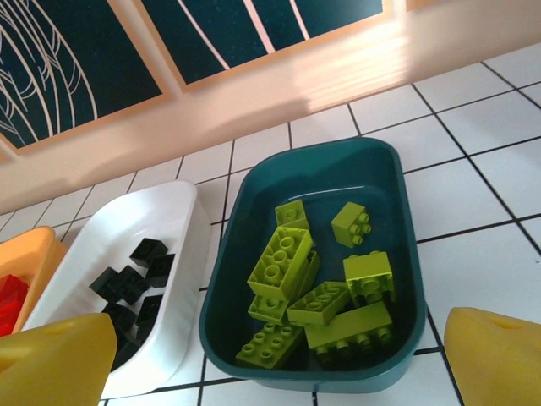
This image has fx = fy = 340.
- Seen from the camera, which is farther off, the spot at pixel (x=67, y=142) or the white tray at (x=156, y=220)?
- The spot at pixel (x=67, y=142).
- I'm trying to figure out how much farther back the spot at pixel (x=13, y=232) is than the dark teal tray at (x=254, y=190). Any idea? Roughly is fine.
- About 25 cm.
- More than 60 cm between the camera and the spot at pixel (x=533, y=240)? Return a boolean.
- False
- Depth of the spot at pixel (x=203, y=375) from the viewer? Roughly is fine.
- About 30 cm.
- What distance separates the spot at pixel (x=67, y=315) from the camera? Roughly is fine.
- About 35 cm.
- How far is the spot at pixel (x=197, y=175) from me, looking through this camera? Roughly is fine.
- About 54 cm.
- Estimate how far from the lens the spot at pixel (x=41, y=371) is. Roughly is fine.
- About 7 cm.
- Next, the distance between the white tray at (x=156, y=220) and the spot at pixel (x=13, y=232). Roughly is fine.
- About 38 cm.
